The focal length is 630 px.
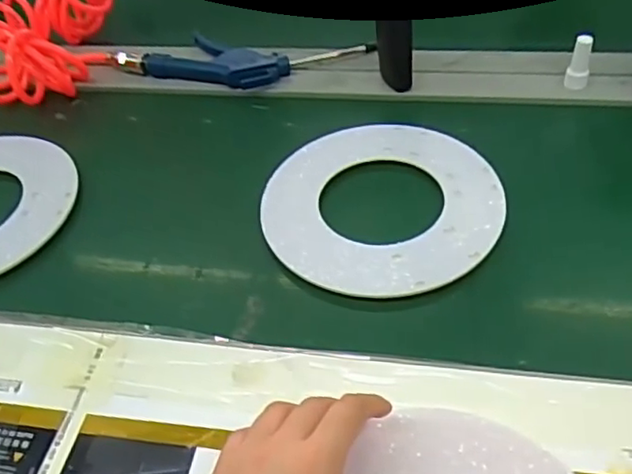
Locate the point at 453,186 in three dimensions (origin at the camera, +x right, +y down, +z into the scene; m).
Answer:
(0.113, -0.041, 0.516)

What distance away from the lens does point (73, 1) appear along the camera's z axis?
2.264 ft

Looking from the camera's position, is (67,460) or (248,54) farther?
(248,54)

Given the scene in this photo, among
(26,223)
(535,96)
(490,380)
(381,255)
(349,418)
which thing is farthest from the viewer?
(535,96)

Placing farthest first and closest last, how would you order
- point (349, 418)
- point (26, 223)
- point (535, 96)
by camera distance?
1. point (535, 96)
2. point (26, 223)
3. point (349, 418)

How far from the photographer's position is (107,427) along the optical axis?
401mm

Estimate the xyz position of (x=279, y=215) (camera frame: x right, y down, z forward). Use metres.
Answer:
(-0.030, -0.018, 0.509)

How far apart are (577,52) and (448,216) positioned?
0.226m

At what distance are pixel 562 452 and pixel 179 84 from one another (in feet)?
1.631

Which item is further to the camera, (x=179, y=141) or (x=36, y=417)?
(x=179, y=141)

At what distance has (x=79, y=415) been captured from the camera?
1.335 feet

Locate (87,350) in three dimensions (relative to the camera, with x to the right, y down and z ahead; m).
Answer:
(-0.157, 0.078, 0.436)

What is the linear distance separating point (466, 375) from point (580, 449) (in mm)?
79

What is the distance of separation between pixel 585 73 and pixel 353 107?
0.724 ft

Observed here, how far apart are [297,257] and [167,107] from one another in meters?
0.258

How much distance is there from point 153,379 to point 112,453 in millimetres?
52

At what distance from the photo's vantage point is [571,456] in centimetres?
35.5

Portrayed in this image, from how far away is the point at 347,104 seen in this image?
623 mm

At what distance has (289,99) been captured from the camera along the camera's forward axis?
0.634 m

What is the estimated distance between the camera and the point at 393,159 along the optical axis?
542mm

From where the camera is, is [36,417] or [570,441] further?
[36,417]

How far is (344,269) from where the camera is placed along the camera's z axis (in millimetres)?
467

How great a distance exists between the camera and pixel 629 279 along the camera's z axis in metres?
0.673
